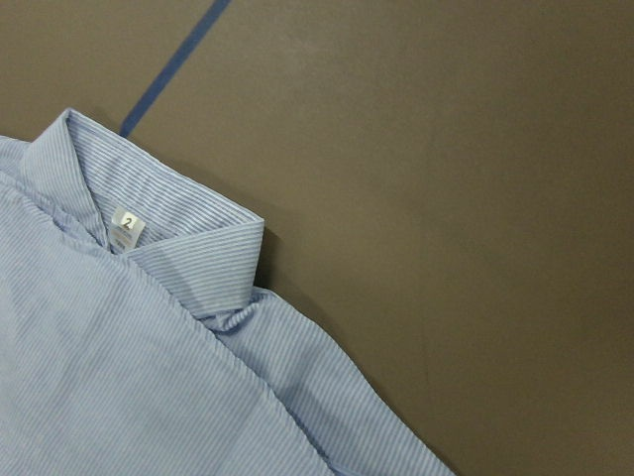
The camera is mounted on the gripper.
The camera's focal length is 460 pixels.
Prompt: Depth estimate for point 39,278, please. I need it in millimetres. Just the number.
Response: 292

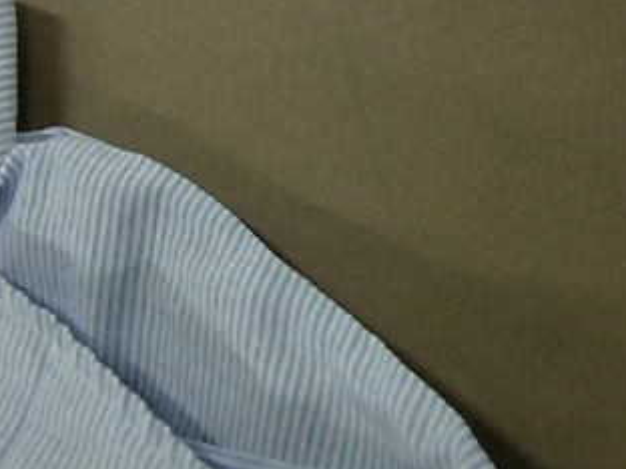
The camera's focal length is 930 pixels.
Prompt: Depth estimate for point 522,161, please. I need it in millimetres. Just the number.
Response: 189

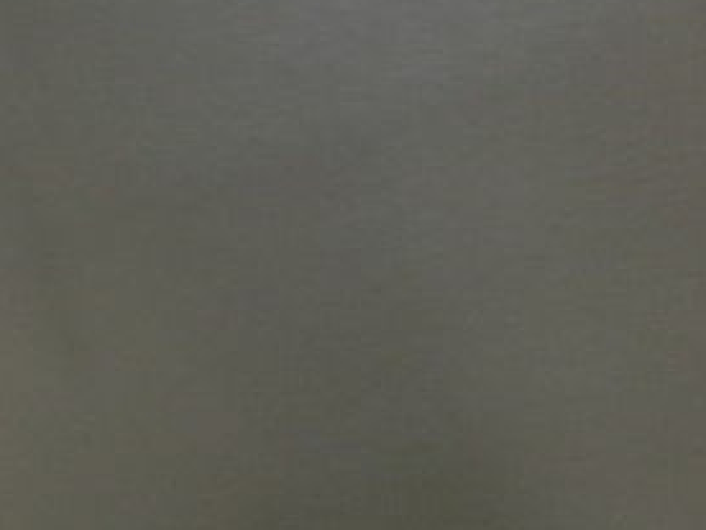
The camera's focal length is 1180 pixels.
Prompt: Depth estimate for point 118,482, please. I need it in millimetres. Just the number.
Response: 312

